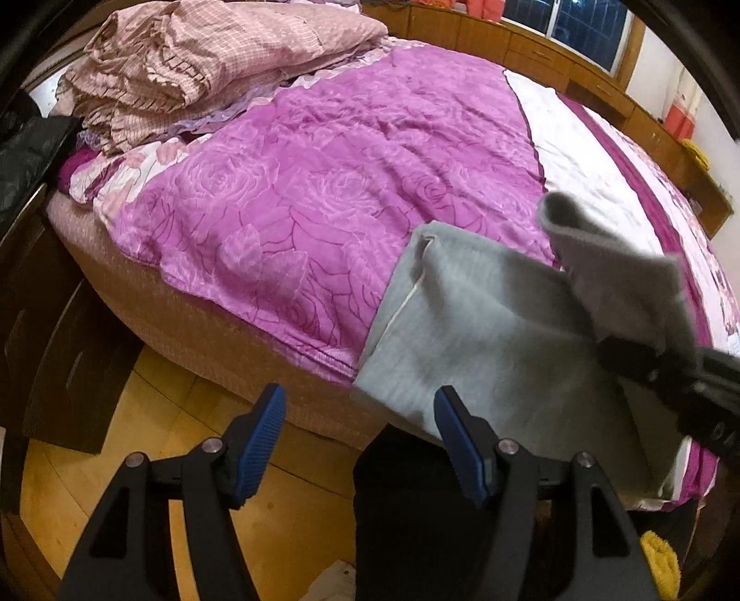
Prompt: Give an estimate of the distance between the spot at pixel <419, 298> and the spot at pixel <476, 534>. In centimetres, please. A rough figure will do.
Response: Looks like 14 cm.

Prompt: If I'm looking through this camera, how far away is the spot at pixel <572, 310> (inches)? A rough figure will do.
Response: 6 in or so.

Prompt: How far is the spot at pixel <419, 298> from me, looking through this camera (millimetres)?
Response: Around 154 mm.

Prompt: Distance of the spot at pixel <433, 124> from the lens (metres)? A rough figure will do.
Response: It's roughly 0.29 m from the lens.

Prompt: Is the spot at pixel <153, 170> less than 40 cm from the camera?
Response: Yes.

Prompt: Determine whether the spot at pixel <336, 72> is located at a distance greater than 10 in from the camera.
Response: Yes.

